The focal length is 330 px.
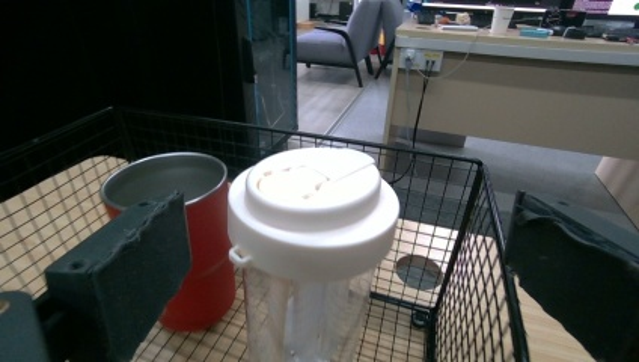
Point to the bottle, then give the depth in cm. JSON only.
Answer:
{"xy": [312, 204], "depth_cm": 13.7}

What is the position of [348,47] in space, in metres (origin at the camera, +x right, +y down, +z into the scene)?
(0.282, -1.246, 3.061)

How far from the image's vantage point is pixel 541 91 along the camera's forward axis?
1.290m

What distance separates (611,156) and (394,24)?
7.958 ft

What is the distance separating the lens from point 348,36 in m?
3.030

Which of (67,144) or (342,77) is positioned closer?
(67,144)

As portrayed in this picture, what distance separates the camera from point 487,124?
55.58 inches

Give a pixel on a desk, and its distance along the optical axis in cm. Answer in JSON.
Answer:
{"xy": [520, 83], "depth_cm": 129.6}

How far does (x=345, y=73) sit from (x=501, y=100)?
8.132 feet

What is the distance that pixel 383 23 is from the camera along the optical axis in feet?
10.884

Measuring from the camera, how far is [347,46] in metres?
3.069

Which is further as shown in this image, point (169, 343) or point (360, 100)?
point (360, 100)

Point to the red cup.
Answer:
(196, 249)

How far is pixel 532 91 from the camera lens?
51.12 inches

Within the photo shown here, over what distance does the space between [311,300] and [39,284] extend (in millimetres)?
337

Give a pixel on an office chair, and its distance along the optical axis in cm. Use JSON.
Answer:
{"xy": [354, 33], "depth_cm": 306.7}

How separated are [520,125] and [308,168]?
1.501 metres

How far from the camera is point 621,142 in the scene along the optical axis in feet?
4.267

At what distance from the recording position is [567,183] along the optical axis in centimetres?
178.0

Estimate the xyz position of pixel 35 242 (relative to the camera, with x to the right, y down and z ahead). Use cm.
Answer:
(-33.4, 7.2, 38.3)

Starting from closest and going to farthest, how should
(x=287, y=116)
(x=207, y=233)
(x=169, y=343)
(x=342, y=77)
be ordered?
(x=207, y=233) → (x=169, y=343) → (x=287, y=116) → (x=342, y=77)
